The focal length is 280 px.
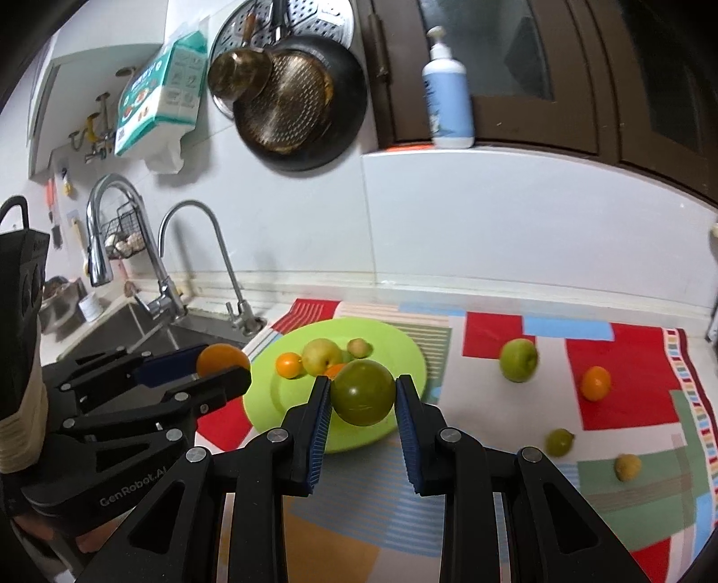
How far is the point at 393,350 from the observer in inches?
13.71

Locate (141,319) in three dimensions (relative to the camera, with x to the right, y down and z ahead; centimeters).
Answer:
(-64.5, 3.3, 61.4)

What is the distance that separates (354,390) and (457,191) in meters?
0.321

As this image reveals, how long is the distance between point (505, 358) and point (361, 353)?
0.177 metres

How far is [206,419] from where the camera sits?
0.899 ft

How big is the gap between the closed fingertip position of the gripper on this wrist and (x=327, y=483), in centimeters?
15.3

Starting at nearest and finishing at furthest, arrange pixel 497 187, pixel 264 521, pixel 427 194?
pixel 264 521 < pixel 497 187 < pixel 427 194

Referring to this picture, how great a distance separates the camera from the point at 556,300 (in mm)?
338

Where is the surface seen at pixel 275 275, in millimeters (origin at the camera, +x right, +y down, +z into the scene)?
(-172, -65, 522)

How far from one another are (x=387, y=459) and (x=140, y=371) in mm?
215

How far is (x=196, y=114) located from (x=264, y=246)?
30.8 centimetres

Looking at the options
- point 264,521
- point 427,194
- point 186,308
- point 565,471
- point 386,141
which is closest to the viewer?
point 264,521

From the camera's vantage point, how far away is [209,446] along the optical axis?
0.815 ft

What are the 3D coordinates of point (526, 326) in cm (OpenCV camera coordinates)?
(23.1, 2.5, 34.3)

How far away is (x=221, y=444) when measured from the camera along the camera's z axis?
254mm

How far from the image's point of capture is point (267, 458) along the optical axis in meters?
0.066

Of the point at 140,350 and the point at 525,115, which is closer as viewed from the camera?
the point at 525,115

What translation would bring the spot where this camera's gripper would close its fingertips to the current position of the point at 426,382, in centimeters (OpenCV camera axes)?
(7.3, 5.0, 18.0)

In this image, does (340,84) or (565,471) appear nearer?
(565,471)

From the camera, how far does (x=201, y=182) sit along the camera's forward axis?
1.518 ft

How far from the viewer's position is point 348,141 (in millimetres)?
333

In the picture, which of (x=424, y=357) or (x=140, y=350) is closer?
(x=424, y=357)

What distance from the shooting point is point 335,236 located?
434mm

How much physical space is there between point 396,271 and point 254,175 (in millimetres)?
300

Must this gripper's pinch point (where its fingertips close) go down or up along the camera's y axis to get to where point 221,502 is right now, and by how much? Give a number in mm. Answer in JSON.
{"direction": "down", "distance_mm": 21}

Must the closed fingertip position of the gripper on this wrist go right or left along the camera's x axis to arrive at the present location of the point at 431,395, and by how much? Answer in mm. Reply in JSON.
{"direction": "right", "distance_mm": 74}

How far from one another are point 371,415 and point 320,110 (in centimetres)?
35.3
